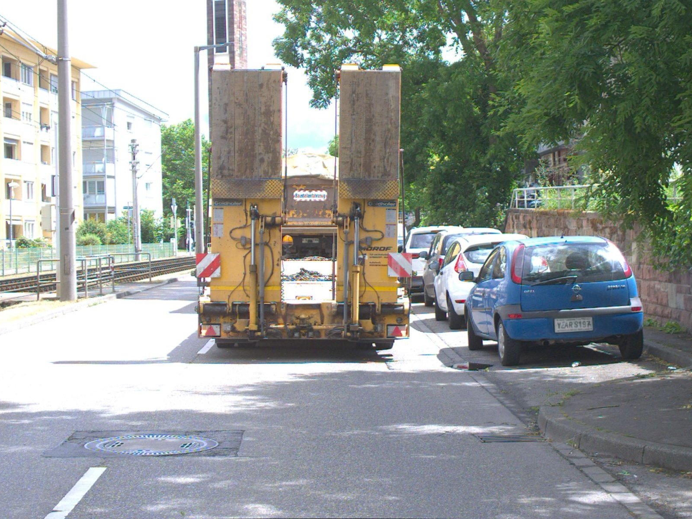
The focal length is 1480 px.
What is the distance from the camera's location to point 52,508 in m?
8.30

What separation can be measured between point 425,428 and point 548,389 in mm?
3094

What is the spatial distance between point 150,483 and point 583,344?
8.53m

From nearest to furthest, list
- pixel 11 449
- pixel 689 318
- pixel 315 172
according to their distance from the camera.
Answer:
pixel 11 449
pixel 689 318
pixel 315 172

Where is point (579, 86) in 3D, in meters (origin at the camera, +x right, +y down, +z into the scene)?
(1.51, -1.11, 9.59)

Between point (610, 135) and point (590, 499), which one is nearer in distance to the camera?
point (590, 499)

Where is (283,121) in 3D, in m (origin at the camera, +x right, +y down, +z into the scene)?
(-0.72, -1.58, 17.07)

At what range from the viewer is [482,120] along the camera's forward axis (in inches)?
1595

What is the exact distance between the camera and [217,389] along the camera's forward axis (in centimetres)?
1449

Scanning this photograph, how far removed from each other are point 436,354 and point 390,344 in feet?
2.27

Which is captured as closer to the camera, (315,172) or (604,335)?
(604,335)

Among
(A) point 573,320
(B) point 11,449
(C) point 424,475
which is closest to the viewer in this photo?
(C) point 424,475

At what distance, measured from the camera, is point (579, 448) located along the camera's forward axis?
10312 millimetres

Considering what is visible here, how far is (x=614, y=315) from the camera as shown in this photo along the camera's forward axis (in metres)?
16.4

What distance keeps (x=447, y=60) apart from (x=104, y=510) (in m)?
38.7

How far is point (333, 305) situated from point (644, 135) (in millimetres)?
8071

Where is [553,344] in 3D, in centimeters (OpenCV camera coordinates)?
(231, 95, 1659)

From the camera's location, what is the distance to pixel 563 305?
16.4 metres

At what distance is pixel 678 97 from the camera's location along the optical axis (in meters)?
9.64

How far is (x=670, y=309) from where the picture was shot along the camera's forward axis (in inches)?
789

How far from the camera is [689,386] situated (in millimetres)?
12886

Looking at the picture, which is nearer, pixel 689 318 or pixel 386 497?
pixel 386 497

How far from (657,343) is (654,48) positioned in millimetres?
8763
